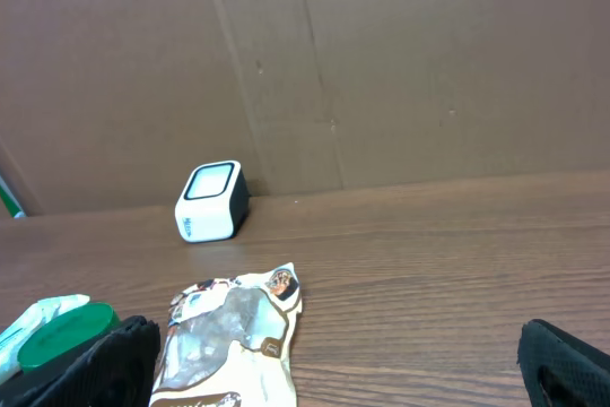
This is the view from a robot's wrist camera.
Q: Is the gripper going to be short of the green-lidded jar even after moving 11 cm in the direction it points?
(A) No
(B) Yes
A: (B)
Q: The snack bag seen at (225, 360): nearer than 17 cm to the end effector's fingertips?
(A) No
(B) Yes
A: (A)
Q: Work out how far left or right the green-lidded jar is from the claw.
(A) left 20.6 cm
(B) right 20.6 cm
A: (A)
